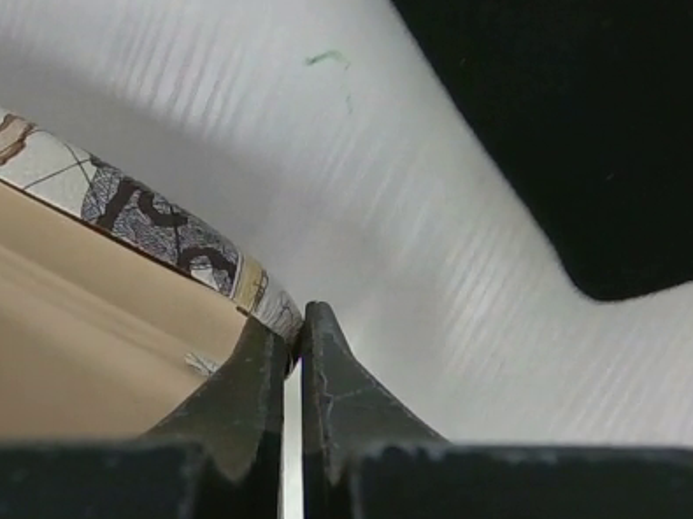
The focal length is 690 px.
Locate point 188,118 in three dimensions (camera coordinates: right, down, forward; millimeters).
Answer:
(-41, -37, 175)

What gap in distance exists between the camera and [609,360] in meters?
0.181

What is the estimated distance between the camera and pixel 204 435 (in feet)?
0.257

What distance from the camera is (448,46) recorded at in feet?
0.513

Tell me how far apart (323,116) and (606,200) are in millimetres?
70

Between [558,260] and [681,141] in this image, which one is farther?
[558,260]

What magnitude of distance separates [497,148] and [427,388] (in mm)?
66

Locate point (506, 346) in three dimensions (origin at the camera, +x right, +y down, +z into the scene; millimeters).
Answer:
(41, 22, 182)

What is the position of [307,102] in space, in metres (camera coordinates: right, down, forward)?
(-0.010, -0.040, 0.173)

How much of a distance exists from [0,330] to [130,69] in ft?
0.251

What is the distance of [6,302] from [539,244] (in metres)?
0.140

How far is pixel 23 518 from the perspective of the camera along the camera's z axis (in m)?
0.032

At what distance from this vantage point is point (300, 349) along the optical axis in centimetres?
11.6

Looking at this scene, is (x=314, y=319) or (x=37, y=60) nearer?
(x=314, y=319)

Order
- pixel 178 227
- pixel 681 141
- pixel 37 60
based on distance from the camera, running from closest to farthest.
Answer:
1. pixel 178 227
2. pixel 681 141
3. pixel 37 60

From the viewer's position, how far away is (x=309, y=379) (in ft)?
0.329

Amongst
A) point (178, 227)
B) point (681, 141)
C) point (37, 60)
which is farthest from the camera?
point (37, 60)

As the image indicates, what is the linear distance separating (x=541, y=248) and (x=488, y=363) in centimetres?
3.3

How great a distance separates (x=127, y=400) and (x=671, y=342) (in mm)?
139

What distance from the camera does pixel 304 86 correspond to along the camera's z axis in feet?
0.564

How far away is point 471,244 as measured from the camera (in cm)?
17.7

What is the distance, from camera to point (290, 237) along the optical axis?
0.179 m

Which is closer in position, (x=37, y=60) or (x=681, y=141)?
(x=681, y=141)
